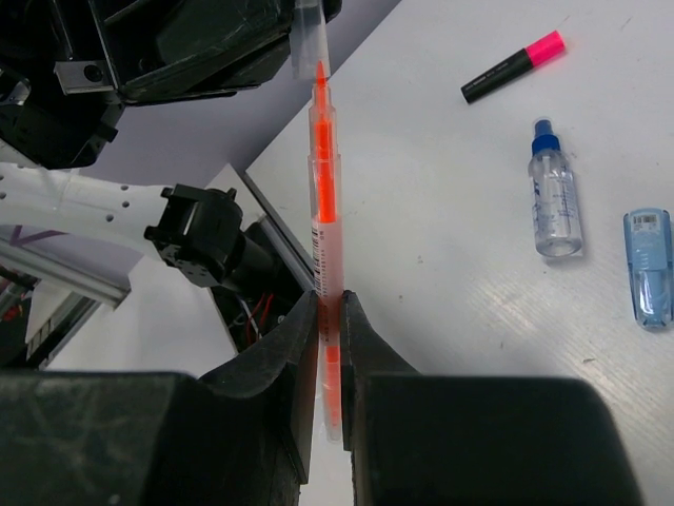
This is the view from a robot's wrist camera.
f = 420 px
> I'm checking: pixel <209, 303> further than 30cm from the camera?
Yep.
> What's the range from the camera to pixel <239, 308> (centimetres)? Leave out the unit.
50.9
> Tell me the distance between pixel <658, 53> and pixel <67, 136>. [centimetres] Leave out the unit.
46.1
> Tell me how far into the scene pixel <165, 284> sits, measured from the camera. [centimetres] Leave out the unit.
64.1
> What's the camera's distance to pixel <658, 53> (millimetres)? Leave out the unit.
350
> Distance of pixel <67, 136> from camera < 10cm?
Nope.
